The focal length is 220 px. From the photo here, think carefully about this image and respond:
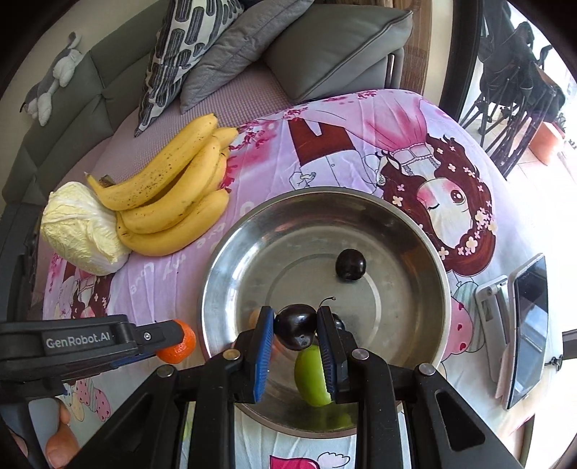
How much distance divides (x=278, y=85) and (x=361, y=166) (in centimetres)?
30.0

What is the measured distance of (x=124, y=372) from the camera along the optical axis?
0.712 ft

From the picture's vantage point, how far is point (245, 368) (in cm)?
7.6

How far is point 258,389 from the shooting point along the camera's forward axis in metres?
0.07

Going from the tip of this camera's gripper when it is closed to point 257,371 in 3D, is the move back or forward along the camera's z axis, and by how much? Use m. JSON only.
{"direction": "back", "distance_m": 0.054}

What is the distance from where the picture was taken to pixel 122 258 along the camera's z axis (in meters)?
0.26

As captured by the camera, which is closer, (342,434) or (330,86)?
(342,434)

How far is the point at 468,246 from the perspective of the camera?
189 millimetres

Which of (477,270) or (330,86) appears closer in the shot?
(477,270)

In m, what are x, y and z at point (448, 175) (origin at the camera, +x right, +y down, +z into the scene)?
(0.201, -0.101, 0.221)

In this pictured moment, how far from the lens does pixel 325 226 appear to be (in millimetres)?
234

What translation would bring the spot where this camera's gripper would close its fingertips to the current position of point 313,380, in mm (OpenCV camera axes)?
(16, 66, 29)

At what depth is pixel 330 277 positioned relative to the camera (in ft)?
0.72

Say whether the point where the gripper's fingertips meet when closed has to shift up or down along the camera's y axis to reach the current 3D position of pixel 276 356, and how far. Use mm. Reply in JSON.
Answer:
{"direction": "down", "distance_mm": 64}

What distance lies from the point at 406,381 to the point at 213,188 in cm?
28.5

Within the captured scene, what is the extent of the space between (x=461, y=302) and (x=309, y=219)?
188 millimetres

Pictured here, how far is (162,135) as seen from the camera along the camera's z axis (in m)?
0.39

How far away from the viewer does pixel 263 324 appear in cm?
10.3

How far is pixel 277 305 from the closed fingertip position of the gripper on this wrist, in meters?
0.09

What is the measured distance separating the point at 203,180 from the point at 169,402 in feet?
0.77

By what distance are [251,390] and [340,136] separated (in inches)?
12.55

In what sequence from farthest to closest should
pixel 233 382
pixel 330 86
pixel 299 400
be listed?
pixel 330 86
pixel 299 400
pixel 233 382

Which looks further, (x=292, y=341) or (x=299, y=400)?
(x=299, y=400)

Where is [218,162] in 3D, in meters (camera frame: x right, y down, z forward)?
(-0.092, -0.115, 0.248)

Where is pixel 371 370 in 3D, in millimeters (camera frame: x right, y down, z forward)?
(28, 42, 68)

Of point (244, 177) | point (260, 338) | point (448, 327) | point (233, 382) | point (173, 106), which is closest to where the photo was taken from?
point (233, 382)

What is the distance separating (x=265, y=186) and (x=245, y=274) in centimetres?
11.8
